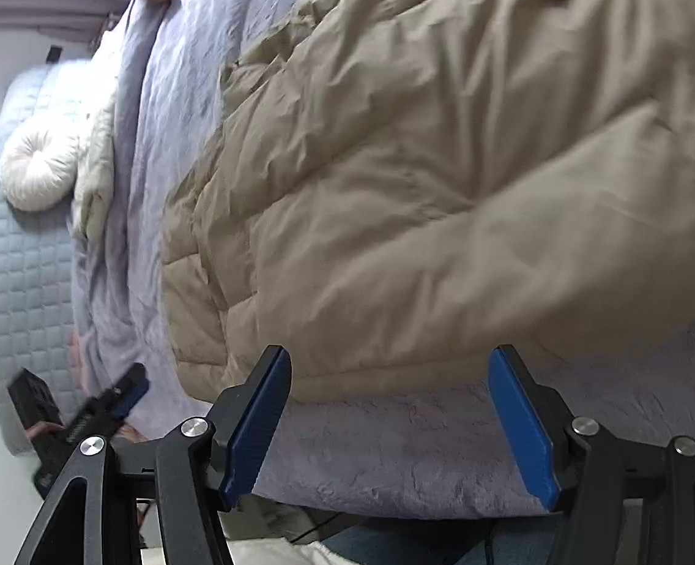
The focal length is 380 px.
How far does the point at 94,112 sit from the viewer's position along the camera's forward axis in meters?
0.754

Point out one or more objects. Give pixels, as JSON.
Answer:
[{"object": "lavender bedspread", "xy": [398, 451]}, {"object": "round white cushion", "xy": [37, 169]}, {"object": "tan quilted puffer jacket", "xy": [490, 144]}]

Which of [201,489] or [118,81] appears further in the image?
[118,81]

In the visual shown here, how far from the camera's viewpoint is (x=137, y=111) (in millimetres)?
687

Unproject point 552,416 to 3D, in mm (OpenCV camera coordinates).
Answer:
(46, 32, 74)

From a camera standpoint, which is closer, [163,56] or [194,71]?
[194,71]

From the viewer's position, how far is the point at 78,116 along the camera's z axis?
1.049 m

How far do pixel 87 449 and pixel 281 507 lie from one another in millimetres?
1473

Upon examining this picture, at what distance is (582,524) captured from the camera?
0.044 meters

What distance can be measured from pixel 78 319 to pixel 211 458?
100.7 centimetres

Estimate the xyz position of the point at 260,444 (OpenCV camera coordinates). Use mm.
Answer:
(-22, 41, 88)

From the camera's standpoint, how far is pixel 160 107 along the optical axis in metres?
0.628

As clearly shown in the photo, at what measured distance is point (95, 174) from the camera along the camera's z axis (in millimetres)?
658

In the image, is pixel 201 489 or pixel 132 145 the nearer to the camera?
pixel 201 489

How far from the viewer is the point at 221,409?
0.087 m

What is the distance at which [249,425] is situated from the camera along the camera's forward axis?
8.3 centimetres

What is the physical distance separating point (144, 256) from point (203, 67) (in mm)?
380

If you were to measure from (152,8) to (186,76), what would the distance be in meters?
0.366
